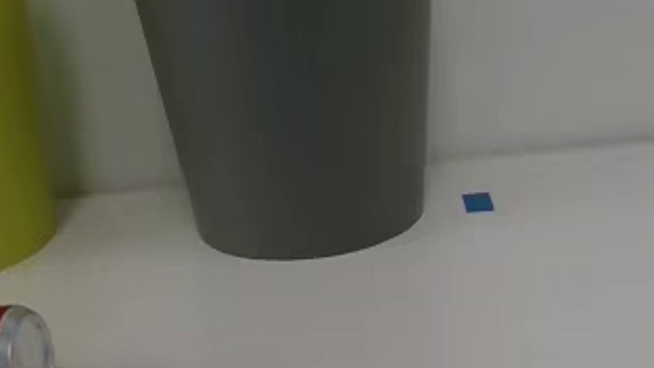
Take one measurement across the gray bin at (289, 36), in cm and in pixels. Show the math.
Actual size: about 16.5 cm
Opposite edges: (157, 73), (428, 32)
Size in pixels = sqrt((428 - 157)^2 + (73 - 32)^2) = 274 px
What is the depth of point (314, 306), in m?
0.445
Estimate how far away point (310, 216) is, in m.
0.495
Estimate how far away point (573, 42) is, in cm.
62.7
